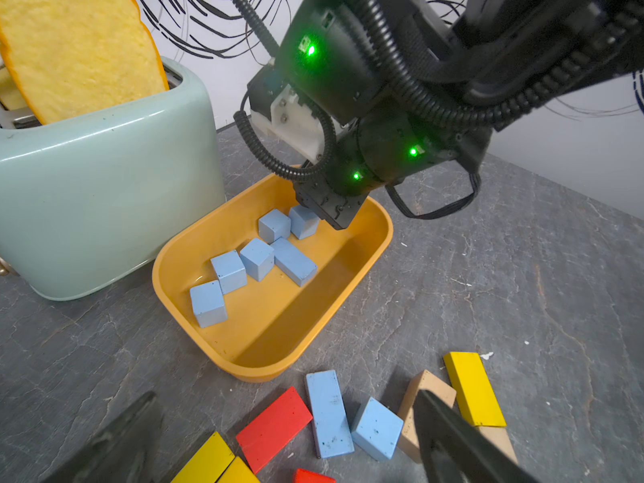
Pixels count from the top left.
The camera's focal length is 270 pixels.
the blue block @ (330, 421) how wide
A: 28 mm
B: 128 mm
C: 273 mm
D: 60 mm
A
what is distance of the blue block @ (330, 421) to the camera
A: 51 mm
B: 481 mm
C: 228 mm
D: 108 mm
C
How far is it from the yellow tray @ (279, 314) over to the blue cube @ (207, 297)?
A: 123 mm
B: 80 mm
B
